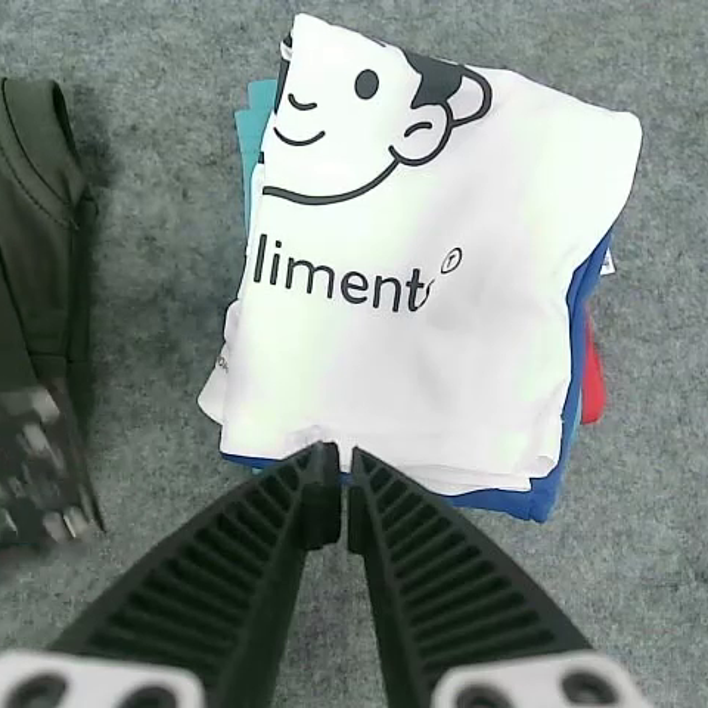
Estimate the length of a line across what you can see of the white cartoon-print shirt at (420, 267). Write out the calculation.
Real size: about 13.7 cm
Edge pixels: (247, 234), (588, 300)
Size in the image = sqrt((588 - 247)^2 + (300 - 234)^2) = 347 px
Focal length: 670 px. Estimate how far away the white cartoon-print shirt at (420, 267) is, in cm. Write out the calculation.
Depth = focal length * real size / size in the image = 670 * 13.7 / 347 = 26.5 cm
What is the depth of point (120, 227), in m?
0.297
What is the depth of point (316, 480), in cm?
12.2
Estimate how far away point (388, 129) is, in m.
0.253
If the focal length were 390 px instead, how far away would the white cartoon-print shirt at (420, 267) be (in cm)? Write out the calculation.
Depth = focal length * real size / size in the image = 390 * 13.7 / 347 = 15.4 cm
